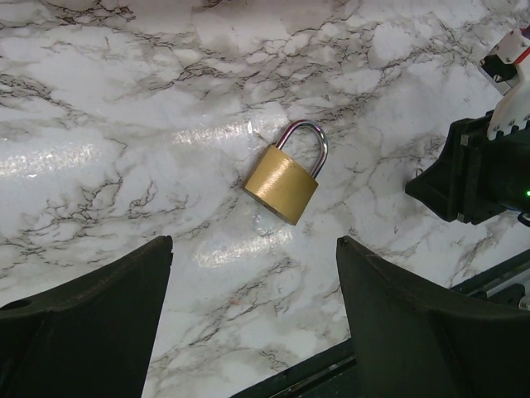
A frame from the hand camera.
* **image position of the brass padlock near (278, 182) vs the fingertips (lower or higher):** higher
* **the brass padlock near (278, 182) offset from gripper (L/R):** 17 mm to the right
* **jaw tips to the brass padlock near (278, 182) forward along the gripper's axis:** 129 mm
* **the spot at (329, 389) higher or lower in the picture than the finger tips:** lower
